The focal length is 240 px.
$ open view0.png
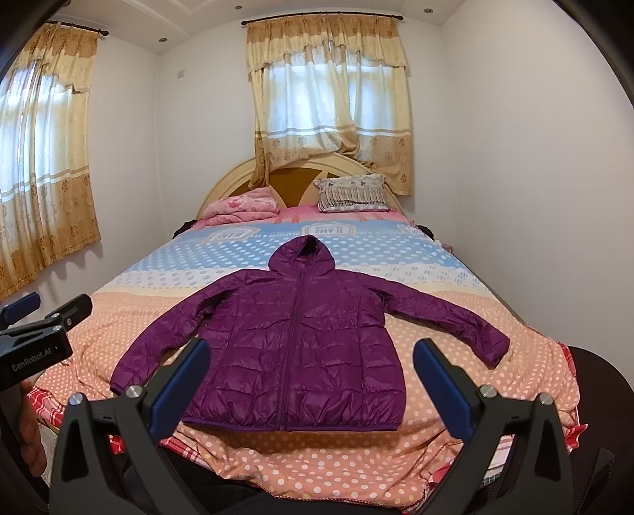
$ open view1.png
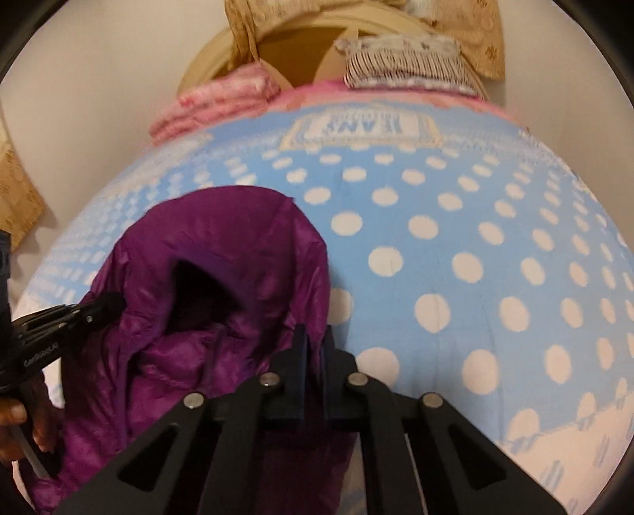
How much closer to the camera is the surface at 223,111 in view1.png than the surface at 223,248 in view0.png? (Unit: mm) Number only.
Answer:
409
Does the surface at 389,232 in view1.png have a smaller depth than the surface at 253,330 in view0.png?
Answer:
yes
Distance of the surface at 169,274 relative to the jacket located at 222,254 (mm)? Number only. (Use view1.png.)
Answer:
41
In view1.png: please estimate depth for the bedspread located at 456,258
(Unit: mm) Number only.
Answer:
174
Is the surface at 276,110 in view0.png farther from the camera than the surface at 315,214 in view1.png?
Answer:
yes
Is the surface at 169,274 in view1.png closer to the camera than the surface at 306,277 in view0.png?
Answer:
yes
